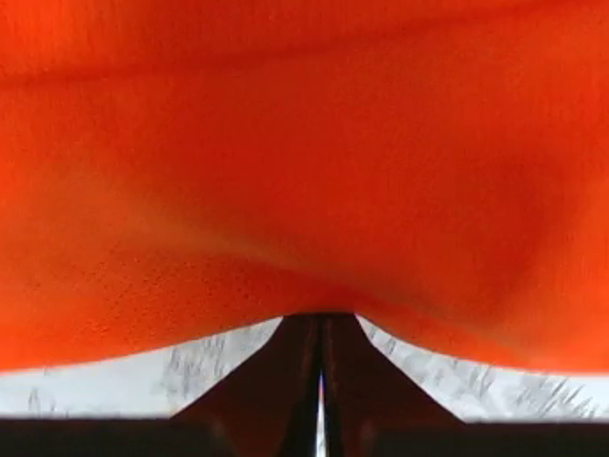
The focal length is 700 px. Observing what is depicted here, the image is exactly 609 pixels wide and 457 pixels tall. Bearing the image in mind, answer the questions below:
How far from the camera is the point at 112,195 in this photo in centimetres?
11.8

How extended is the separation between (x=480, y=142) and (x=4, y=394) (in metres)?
0.14

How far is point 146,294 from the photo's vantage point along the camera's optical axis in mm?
132

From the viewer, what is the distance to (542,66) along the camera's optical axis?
0.337 ft

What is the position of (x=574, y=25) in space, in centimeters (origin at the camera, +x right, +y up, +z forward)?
(3.9, 2.9, 9.9)

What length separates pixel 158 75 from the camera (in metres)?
0.11

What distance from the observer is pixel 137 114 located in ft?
0.37

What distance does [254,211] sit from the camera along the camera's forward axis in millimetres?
120

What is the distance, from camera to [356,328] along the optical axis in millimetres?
117

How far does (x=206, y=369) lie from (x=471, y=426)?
0.461 feet

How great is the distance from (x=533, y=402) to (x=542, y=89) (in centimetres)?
9.5

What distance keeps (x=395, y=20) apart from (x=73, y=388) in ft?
0.41

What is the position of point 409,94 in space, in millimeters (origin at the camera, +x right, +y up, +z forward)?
(16, 21, 108)

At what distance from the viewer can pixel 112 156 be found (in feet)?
0.38

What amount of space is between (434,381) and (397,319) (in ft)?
0.13

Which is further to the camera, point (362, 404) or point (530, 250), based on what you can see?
point (530, 250)

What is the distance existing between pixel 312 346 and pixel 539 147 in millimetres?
48

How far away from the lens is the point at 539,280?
12.3 cm

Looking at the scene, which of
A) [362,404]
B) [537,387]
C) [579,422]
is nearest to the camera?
[579,422]

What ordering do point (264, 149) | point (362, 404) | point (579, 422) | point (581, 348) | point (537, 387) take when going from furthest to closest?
1. point (537, 387)
2. point (581, 348)
3. point (264, 149)
4. point (362, 404)
5. point (579, 422)

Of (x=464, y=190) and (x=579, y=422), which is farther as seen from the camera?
(x=464, y=190)

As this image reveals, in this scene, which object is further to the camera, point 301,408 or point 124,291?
point 124,291

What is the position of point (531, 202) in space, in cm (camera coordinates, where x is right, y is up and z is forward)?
(3.8, 0.4, 11.6)
